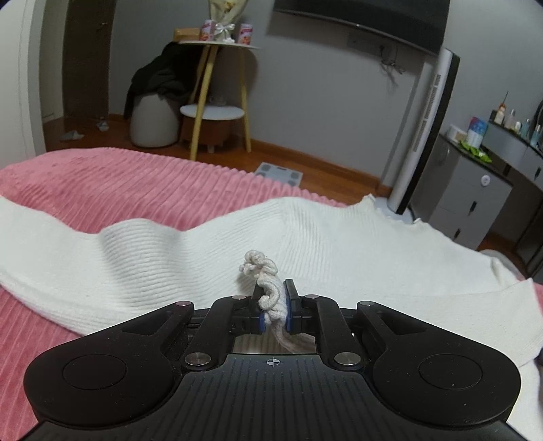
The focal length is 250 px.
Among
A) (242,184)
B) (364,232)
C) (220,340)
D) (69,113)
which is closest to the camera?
(220,340)

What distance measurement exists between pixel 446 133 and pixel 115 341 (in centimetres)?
158.2

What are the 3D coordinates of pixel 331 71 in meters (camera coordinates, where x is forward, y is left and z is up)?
(1.266, -0.342, 0.900)

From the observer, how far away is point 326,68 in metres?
1.265

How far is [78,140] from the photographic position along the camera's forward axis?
4.952ft

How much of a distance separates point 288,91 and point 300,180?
56.4 cm

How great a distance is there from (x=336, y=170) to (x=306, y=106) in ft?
1.480

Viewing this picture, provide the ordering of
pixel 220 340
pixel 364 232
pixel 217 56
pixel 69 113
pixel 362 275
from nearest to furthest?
pixel 220 340 → pixel 362 275 → pixel 364 232 → pixel 217 56 → pixel 69 113

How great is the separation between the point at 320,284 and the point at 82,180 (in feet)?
0.966

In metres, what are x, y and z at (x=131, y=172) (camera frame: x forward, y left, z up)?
(0.276, 0.175, 0.064)

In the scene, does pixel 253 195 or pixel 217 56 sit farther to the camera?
pixel 217 56

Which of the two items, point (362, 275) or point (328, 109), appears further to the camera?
point (328, 109)

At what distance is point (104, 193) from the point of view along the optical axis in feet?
0.766

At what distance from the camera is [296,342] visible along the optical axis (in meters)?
0.124

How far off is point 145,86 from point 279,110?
33.43 inches

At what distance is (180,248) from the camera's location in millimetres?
192

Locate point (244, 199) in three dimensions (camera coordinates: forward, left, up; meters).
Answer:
(0.274, 0.030, 0.027)

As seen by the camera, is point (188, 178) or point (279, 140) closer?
point (188, 178)

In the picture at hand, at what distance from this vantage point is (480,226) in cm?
100.9

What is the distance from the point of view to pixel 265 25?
1189 millimetres

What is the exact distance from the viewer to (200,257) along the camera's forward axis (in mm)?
193

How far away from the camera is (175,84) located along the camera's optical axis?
4.044ft

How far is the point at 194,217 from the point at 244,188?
0.079m
